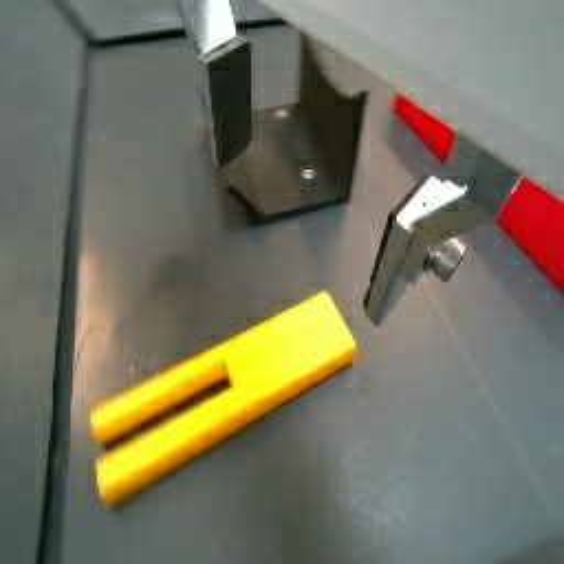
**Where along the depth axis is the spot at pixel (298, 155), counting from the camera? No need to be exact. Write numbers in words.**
Thirty-two centimetres.

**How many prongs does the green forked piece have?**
Two, but it's yellow, not green.

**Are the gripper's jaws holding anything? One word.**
No

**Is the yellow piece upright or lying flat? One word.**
Flat

